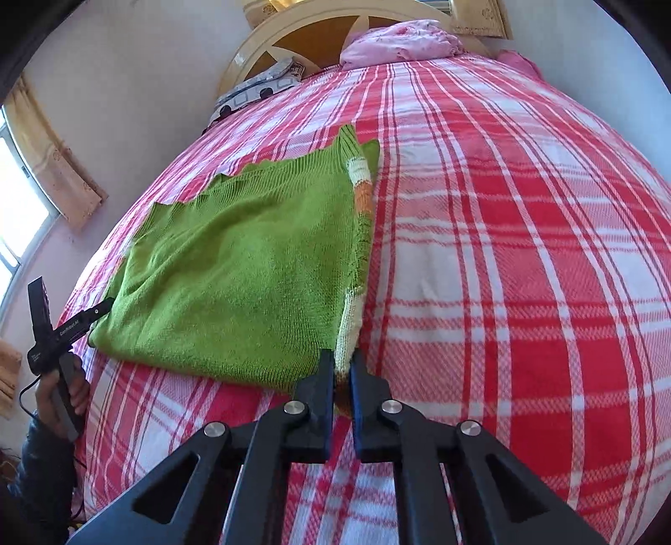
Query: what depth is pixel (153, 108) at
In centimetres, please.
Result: The depth is 129.7 centimetres.
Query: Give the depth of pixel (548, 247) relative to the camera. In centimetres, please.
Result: Maybe 12.3 centimetres.
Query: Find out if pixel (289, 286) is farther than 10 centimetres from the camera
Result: yes
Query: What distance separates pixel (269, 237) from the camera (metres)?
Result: Around 0.183 metres.
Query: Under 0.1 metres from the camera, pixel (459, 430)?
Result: yes
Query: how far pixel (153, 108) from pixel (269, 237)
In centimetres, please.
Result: Best guess: 231.0 centimetres.
